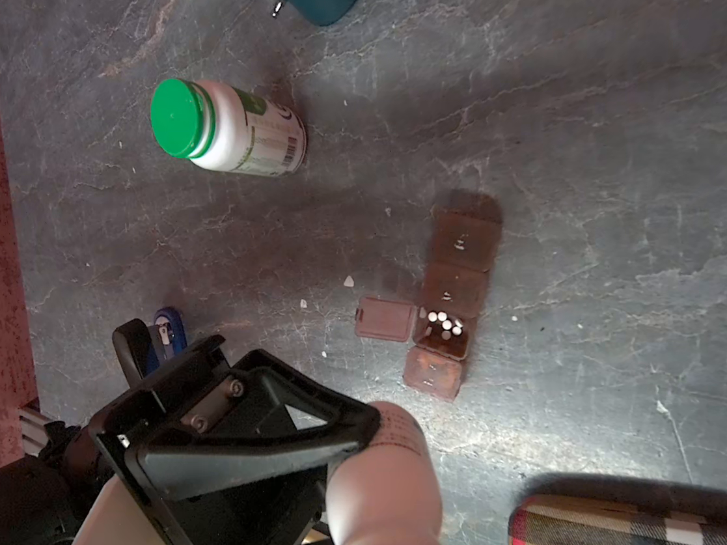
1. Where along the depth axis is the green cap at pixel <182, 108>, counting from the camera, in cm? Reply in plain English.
The camera sees the green cap at pixel <182, 108> at a depth of 26 cm.
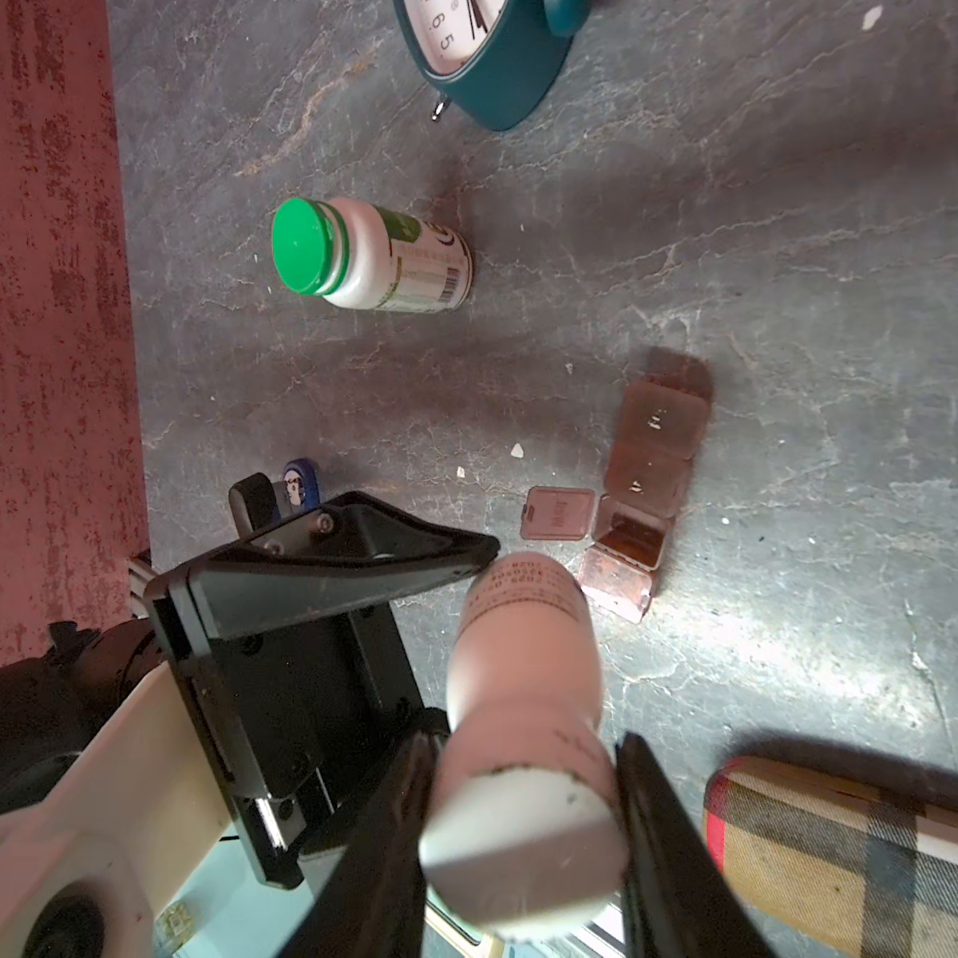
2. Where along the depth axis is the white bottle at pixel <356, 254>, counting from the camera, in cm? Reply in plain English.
The camera sees the white bottle at pixel <356, 254> at a depth of 26 cm.
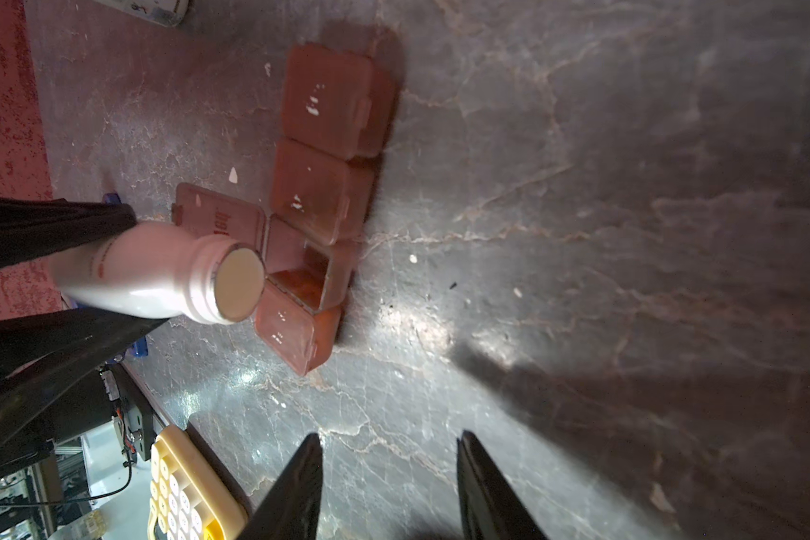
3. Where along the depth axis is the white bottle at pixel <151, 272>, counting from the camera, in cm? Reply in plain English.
The camera sees the white bottle at pixel <151, 272> at a depth of 11 cm.
